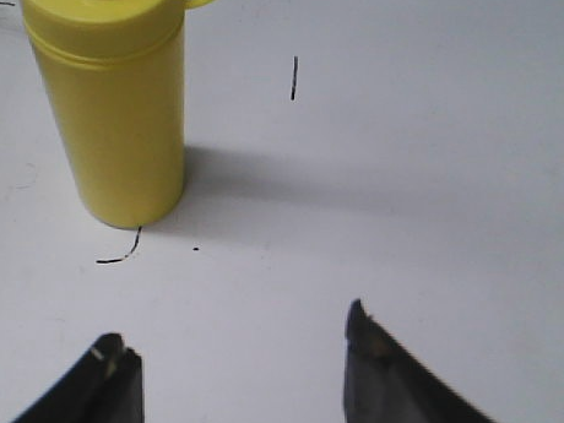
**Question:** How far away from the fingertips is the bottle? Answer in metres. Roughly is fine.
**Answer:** 0.15 meters

